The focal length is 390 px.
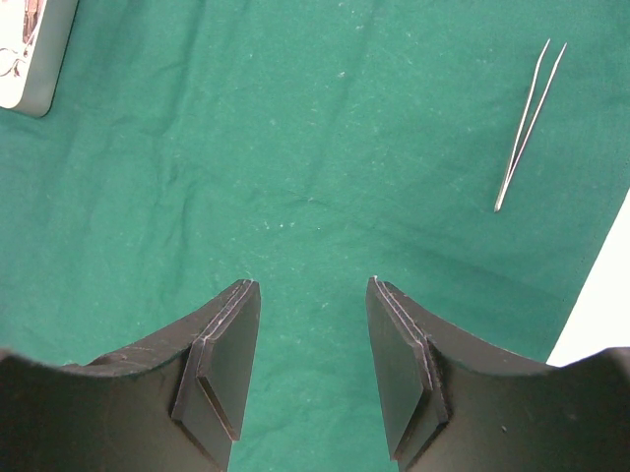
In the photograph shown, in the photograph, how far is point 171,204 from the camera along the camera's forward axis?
0.330 meters

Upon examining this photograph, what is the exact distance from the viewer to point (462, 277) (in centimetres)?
27.9

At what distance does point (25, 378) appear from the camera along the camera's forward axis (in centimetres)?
3.6

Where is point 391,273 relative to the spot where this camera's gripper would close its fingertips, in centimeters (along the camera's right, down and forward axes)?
(6.1, 1.1, 14.1)

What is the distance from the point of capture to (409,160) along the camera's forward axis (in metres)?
0.287

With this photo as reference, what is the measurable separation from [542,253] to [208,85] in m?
0.288

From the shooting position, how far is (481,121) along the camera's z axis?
276 millimetres

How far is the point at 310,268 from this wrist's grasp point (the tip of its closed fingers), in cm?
15.5

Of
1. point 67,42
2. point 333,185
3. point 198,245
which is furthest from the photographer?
point 67,42

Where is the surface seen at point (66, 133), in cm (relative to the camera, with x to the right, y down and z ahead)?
(-22.6, -9.3, 35.2)

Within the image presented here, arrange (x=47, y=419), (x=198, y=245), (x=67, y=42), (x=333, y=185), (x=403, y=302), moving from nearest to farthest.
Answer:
(x=47, y=419) → (x=403, y=302) → (x=333, y=185) → (x=198, y=245) → (x=67, y=42)

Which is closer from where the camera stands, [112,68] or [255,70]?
[255,70]

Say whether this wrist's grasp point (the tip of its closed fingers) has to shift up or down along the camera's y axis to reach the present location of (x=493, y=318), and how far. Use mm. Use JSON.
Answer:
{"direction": "down", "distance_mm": 41}

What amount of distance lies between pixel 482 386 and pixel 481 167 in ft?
0.835

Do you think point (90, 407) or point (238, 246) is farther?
point (238, 246)

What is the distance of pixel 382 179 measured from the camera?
0.292m

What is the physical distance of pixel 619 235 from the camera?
256 millimetres

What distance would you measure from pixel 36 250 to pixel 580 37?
18.73 inches

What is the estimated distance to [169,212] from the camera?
0.330m

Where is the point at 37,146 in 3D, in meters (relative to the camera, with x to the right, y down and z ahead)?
(-0.258, -0.083, 0.359)

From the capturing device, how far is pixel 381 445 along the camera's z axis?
0.292 metres

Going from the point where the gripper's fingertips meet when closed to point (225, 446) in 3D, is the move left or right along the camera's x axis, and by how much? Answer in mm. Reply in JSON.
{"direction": "left", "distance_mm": 20}

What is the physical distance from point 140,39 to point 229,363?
0.335 metres

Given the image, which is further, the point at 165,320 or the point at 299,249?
the point at 165,320

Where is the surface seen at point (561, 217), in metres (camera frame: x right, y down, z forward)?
(0.171, -0.012, 0.264)

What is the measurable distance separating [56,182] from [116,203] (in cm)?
6.8

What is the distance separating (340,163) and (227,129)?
3.88 inches
